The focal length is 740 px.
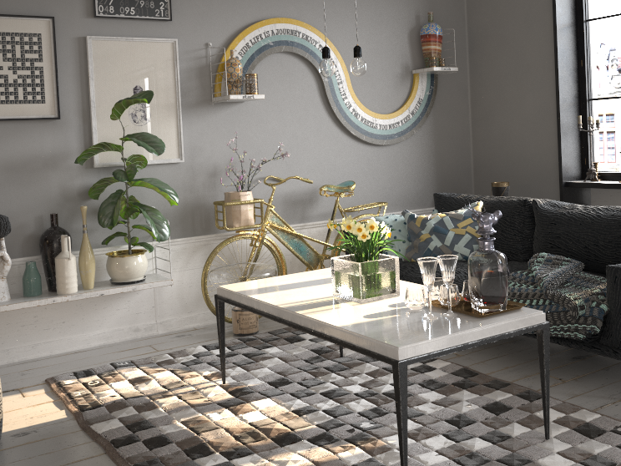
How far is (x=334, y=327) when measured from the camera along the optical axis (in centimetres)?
279

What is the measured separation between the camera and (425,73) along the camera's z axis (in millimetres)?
5826

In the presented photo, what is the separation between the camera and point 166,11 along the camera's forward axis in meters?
4.69

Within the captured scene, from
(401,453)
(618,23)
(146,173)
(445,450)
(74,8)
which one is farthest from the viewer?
(618,23)

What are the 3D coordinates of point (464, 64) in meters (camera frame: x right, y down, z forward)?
(1.30, -1.41, 6.08)

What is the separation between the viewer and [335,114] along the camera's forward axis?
542cm

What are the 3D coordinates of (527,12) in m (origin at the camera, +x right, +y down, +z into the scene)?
(1.67, -1.69, 5.49)

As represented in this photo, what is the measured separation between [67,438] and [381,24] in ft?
12.4

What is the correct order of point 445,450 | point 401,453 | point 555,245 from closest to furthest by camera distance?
point 401,453 < point 445,450 < point 555,245

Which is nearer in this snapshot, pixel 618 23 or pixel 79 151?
pixel 79 151

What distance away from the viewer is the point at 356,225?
306 centimetres

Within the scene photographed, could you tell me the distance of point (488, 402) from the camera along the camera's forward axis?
3.28 m

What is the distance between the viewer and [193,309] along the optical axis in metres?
5.00

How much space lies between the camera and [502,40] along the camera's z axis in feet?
18.8

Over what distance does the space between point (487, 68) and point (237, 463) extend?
4.15m

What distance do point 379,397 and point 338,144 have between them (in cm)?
250

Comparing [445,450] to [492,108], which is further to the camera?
[492,108]

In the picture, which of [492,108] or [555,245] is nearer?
[555,245]

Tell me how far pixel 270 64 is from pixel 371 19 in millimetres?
967

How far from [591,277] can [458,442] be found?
3.92 feet

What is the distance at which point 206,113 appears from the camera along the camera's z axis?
194 inches

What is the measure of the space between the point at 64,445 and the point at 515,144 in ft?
13.2

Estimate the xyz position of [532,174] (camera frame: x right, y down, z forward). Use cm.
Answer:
(172, -45, 566)
